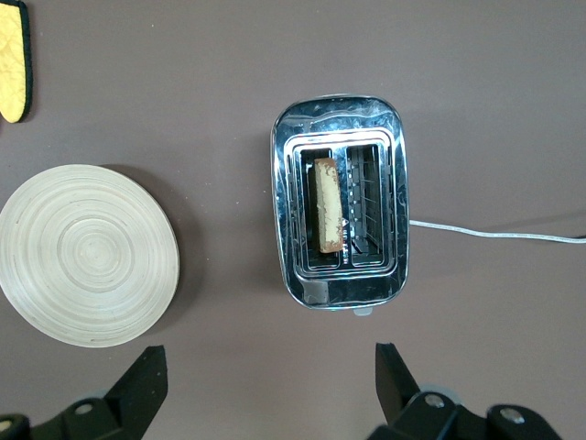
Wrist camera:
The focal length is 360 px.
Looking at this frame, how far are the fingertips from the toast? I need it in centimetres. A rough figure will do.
23 cm
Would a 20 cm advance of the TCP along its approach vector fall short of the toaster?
yes
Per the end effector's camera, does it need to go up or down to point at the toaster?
up
